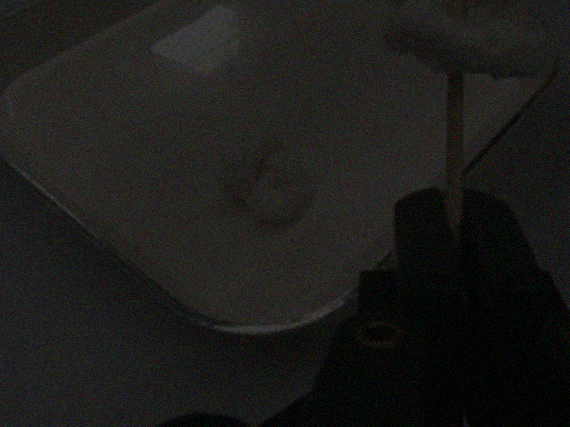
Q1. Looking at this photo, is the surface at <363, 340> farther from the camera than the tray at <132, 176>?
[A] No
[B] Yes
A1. A

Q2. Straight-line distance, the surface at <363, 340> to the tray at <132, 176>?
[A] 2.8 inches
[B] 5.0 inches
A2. B

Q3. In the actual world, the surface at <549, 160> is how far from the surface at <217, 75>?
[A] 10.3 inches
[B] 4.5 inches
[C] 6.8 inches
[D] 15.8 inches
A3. B

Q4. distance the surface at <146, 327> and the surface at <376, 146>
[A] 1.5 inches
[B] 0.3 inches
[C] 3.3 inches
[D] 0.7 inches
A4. C

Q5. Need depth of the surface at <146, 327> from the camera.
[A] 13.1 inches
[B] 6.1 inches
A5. B

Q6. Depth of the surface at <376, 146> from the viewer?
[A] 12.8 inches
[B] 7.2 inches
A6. B

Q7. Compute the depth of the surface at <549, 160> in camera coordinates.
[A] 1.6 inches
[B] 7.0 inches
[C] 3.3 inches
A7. B

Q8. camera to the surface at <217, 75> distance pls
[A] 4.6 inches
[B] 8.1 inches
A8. B

